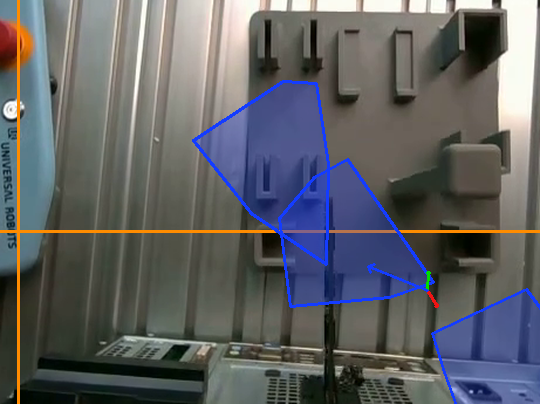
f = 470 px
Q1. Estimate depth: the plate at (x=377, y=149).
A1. About 37.4 cm.

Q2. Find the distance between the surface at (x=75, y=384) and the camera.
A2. About 24.0 cm.

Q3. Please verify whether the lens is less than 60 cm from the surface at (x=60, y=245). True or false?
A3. True.

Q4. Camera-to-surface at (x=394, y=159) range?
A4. About 37.3 cm.

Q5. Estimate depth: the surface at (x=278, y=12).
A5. About 38.4 cm.

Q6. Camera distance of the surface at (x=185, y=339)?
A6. About 38.0 cm.

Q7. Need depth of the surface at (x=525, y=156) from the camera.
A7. About 37.5 cm.

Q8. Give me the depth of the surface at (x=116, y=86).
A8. About 39.4 cm.

